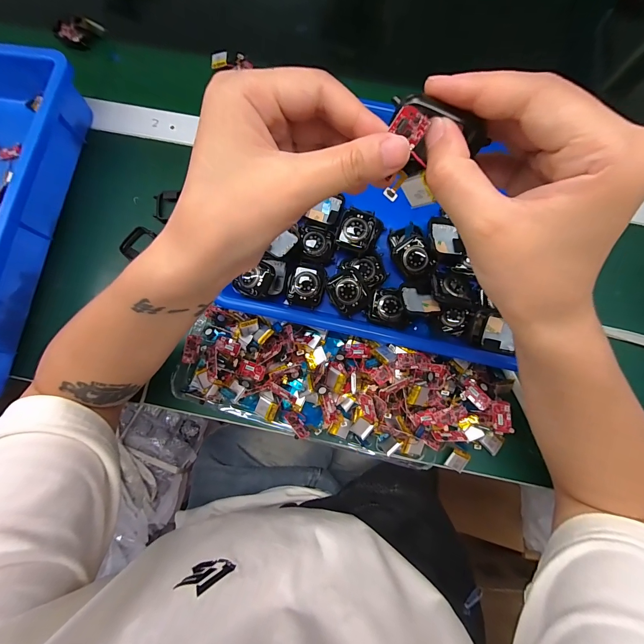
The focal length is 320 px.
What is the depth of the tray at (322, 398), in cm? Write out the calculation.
Edge pixels: (181, 356), (514, 431)
Physical span: about 32.5 cm
Span in the image = sqrt((514 - 181)^2 + (431 - 356)^2) = 341 px
Depth = focal length * physical span / span in the image = 320 * 32.5 / 341 = 30.5 cm
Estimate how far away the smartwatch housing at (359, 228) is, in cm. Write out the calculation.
Edge pixels: (367, 212), (351, 253)
Physical span: about 4.5 cm
Span in the image = sqrt((367 - 351)^2 + (253 - 212)^2) = 44 px
Depth = focal length * physical span / span in the image = 320 * 4.5 / 44 = 32.7 cm
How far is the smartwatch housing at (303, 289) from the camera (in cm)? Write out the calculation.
Edge pixels: (307, 264), (307, 308)
Physical span: about 4.4 cm
Span in the image = 308 - 264 = 44 px
Depth = focal length * physical span / span in the image = 320 * 4.4 / 44 = 32.0 cm
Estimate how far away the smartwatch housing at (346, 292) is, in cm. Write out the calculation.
Edge pixels: (338, 273), (360, 311)
Physical span: about 4.4 cm
Span in the image = sqrt((360 - 338)^2 + (311 - 273)^2) = 44 px
Depth = focal length * physical span / span in the image = 320 * 4.4 / 44 = 32.0 cm
